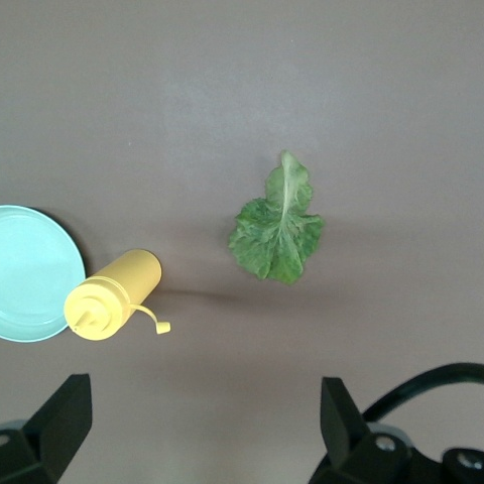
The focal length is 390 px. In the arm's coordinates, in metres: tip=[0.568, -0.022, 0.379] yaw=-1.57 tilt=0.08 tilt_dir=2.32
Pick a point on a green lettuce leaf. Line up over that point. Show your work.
Green lettuce leaf: at (277, 227)
Going straight down, the gripper lands at: (241, 240)
Offset right in the picture ≈ 0.048 m
Offset up in the picture ≈ 0.019 m
Picture right, in the arm's axes = (cos(yaw), sin(yaw)) = (cos(-1.57), sin(-1.57)) = (0.001, -1.000)
Picture up, in the arm's axes = (-sin(yaw), cos(yaw)) = (1.000, 0.001)
Move = offset right × picture right + offset up × picture up = 0.048 × (0.001, -1.000) + 0.019 × (1.000, 0.001) = (0.019, -0.048) m
Target = tip + move = (0.568, -0.022) + (0.019, -0.048) = (0.587, -0.070) m
Length of the move = √(0.019² + (-0.048)²) = 0.052 m
Lined up before the move (within 0.02 m)? 0.052 ≥ 0.02, so no
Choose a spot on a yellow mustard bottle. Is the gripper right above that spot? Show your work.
Yellow mustard bottle: at (112, 295)
Going straight down, the gripper lands at: (241, 240)
Offset right in the picture ≈ -0.124 m
Offset up in the picture ≈ -0.031 m
Picture right, in the arm's axes = (cos(yaw), sin(yaw)) = (cos(-1.57), sin(-1.57)) = (0.001, -1.000)
Picture up, in the arm's axes = (-sin(yaw), cos(yaw)) = (1.000, 0.001)
Move = offset right × picture right + offset up × picture up = -0.124 × (0.001, -1.000) + (-0.031) × (1.000, 0.001) = (-0.031, 0.124) m
Target = tip + move = (0.568, -0.022) + (-0.031, 0.124) = (0.537, 0.102) m
Length of the move = √((-0.031)² + 0.124²) = 0.128 m
Lined up (within 0.02 m)? 0.128 ≥ 0.02, so no
